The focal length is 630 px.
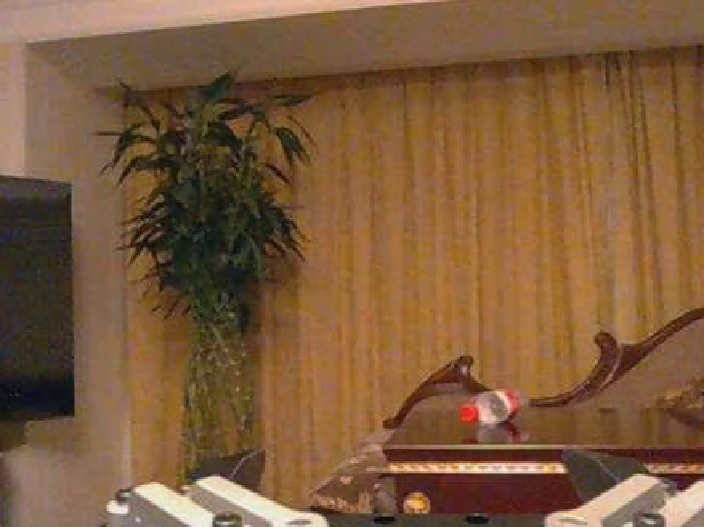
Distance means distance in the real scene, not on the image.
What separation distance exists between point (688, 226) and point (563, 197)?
59.9cm

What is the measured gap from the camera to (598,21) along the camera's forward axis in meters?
2.70

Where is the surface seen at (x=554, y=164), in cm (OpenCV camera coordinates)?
(98.6, -48.1, 307.0)

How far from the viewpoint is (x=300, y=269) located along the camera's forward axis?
3.24m

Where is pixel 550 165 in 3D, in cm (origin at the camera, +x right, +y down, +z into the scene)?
(97.1, -47.4, 307.3)

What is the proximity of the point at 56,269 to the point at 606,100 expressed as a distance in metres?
2.58

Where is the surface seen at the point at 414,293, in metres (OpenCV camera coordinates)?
(0.314, 0.155, 3.132)

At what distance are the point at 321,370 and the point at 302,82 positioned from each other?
148.7 cm

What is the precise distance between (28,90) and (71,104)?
0.28 m

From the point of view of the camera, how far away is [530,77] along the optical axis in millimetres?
3150

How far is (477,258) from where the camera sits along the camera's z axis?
309.2 centimetres

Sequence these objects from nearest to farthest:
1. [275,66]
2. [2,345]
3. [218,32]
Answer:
1. [2,345]
2. [218,32]
3. [275,66]

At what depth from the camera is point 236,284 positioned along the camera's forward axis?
261.6cm

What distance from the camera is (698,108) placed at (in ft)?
9.79

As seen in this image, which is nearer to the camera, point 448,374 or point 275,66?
point 448,374

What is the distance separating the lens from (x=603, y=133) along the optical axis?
3046 mm

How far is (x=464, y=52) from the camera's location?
3.03 metres

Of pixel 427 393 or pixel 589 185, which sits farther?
pixel 589 185

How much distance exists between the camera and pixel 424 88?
10.630 ft

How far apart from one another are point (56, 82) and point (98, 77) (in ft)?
0.86

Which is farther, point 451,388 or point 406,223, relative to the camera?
point 406,223

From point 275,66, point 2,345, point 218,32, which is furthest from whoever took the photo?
point 275,66

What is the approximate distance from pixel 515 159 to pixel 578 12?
740mm
